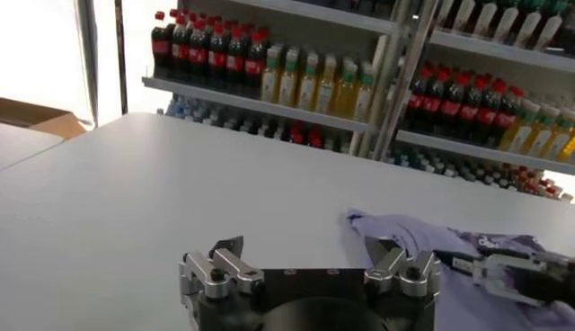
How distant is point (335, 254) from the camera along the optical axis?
0.377m

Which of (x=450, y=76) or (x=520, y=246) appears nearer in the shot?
(x=520, y=246)

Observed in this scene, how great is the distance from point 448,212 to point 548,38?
947mm

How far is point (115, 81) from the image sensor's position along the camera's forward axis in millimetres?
1822

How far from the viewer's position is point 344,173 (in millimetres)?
569

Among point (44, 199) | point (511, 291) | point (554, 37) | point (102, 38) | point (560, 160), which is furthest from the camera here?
point (102, 38)

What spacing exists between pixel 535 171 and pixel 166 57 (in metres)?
1.657

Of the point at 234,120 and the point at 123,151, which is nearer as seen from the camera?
the point at 123,151

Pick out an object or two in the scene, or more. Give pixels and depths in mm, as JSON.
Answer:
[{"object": "shirt", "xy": [421, 236], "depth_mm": 407}]

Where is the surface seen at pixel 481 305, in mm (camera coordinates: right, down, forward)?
(212, 152, 324)

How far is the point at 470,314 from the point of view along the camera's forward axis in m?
0.316

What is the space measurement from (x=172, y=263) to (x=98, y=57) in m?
1.938

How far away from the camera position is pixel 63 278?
27.0cm

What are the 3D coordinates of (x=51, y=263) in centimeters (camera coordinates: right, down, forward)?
(-23.1, 9.1, 28.2)

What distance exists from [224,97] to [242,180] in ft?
2.431

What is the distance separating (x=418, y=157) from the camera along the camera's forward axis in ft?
4.282

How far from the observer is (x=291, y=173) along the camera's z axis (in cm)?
53.2

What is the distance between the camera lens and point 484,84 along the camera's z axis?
1088 mm
